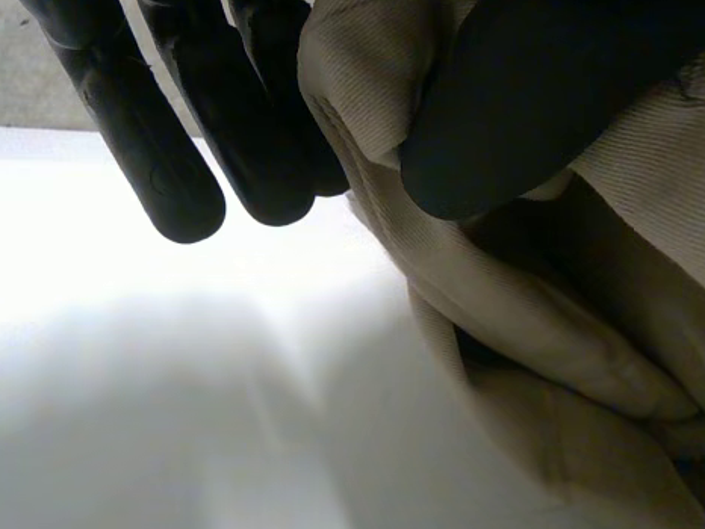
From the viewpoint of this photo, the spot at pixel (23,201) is 0.452 m away.
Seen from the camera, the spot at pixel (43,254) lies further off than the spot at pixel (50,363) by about 0.076 m.
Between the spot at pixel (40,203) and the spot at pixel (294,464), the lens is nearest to the spot at pixel (294,464).
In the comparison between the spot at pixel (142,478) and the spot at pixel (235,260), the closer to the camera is the spot at pixel (142,478).
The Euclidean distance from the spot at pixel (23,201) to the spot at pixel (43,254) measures 0.078 m.
